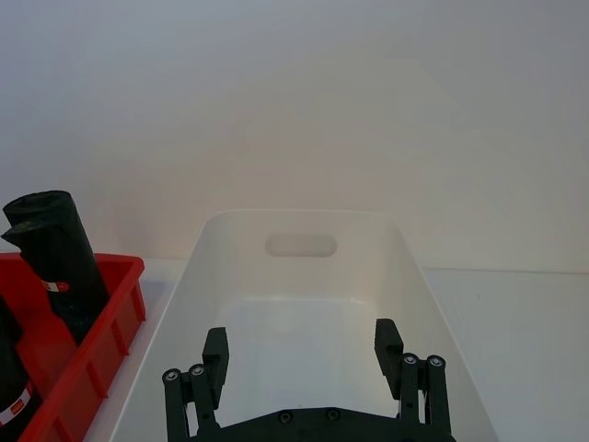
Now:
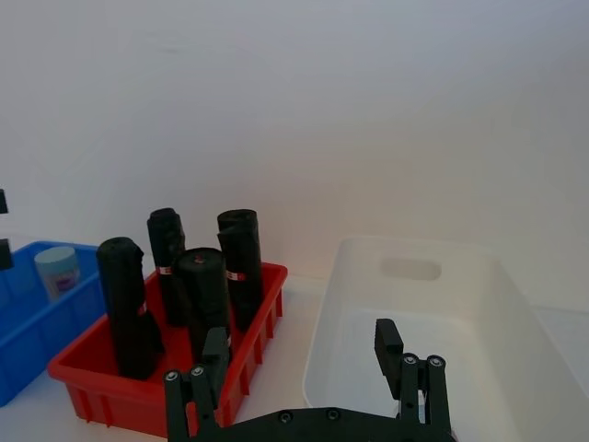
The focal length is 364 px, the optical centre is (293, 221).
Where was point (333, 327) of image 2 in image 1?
[201, 335]
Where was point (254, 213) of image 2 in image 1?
[67, 195]
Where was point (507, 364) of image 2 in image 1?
hidden
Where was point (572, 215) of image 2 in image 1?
[475, 168]
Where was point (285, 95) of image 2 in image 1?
[112, 18]
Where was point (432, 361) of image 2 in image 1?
on the gripper
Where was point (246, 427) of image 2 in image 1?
on the gripper
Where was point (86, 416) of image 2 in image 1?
out of view
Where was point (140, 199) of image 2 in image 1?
out of view
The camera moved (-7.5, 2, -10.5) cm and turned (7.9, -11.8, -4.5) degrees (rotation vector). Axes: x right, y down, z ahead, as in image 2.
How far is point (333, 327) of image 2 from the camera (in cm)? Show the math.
In image 1: (201, 335)
Lens distortion: small
Corrected for the turn = (201, 335) rotated by (-7.9, 11.8, 4.5) degrees = (264, 383)
Shift in x = 264 - 333 = -69 px
Pixels from centre = 264 - 293 = -29 px
Depth = (focal length * move right - pixels from centre * move ahead) / shift = (364 * (-7.5) - (-29) * (-10.5)) / (-69) = (-2730 - 304.5) / (-69) = -3034.5 / (-69) = 44.0 cm
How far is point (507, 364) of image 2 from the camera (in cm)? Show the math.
In image 1: hidden, so can't triangulate
Depth by eye ~ 36.6 cm
